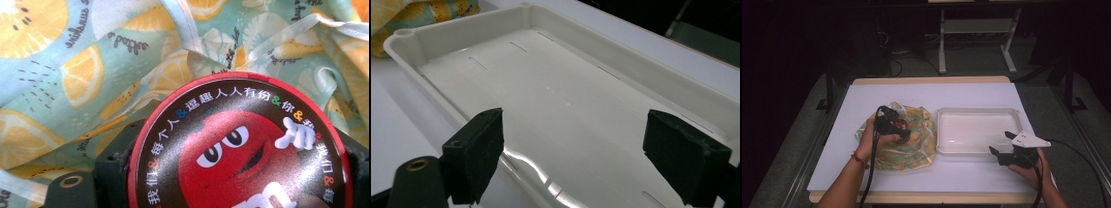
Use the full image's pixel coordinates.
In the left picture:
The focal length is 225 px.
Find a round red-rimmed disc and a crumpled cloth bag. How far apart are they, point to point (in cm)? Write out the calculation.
Round red-rimmed disc: at (239, 160), depth ≈ 6.9 cm
Crumpled cloth bag: at (91, 73), depth ≈ 9.1 cm
Offset in the image plane ≈ 6.6 cm
Depth offset = 9.1 - 6.9 = 2.2 cm
Distance = √(offset in the image plane² + depth offset²) = √(6.6² + 2.2²) = 7.0 cm
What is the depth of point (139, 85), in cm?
11.7
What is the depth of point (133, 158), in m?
0.069
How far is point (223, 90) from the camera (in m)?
0.071
